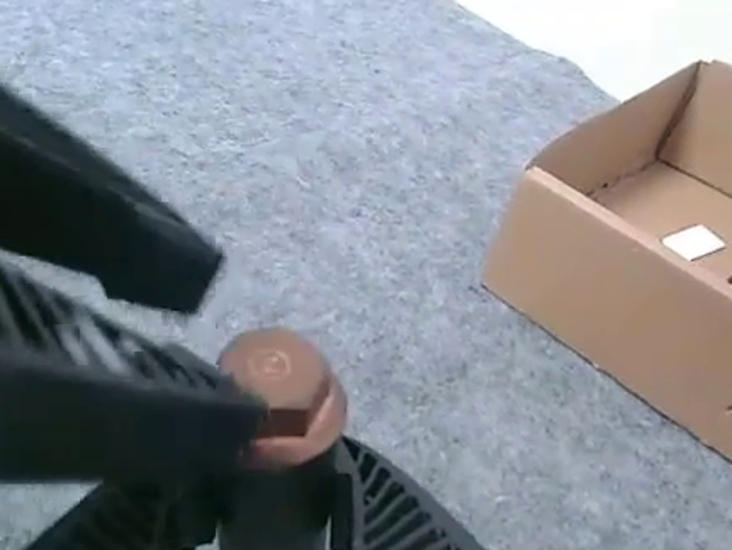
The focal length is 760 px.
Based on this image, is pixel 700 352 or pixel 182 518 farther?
pixel 700 352

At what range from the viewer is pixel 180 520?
111 mm

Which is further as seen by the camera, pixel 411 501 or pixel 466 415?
pixel 466 415

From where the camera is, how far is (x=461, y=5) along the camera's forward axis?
1.947 ft

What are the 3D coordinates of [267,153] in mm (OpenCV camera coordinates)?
(-53, -65, 411)

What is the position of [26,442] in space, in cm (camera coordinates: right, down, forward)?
(-3.3, 1.6, 7.1)

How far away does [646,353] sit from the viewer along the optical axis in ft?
1.058

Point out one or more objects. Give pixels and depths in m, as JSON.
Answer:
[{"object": "black sleeve", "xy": [272, 523], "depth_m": 0.117}]

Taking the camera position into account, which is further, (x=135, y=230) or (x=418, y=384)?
(x=418, y=384)

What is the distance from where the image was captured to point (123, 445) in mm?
81

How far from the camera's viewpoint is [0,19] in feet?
1.522

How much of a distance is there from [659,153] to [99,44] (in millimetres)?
341

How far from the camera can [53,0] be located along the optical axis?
0.491 metres

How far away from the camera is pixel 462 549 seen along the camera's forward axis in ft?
0.324

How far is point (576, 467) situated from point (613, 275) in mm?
78

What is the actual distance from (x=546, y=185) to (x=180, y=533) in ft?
0.803

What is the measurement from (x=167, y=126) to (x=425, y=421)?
222 millimetres

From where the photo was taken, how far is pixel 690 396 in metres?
0.318
